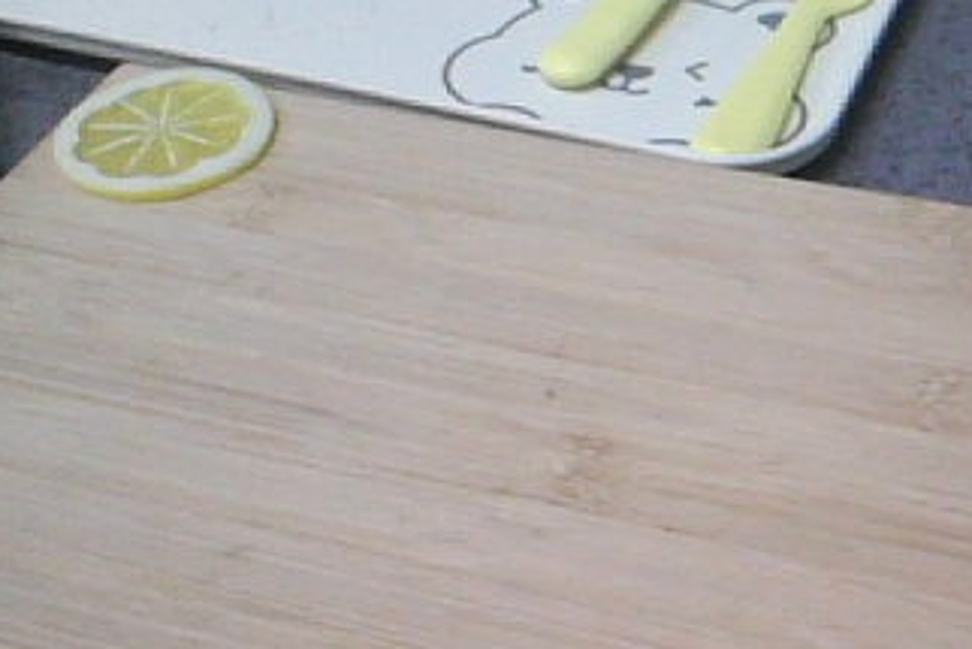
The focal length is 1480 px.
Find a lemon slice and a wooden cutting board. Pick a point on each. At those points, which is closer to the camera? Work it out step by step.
Lemon slice: pixel (182, 128), depth ≈ 41.4 cm
Wooden cutting board: pixel (249, 565), depth ≈ 31.2 cm
Depths: 31.2 < 41.4
Answer: wooden cutting board
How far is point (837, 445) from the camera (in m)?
0.334
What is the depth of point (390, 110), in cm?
42.6
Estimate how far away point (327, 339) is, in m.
0.360
